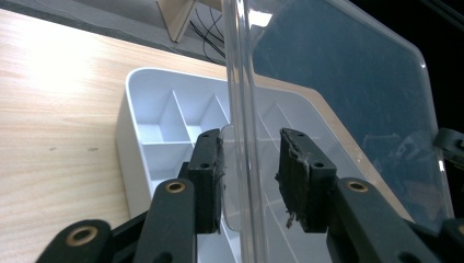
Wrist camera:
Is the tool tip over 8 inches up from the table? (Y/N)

N

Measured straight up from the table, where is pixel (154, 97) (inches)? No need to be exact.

2

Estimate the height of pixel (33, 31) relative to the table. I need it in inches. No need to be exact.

0

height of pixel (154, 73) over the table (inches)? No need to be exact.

3

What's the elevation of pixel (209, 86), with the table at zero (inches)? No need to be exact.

3

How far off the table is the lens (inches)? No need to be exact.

9

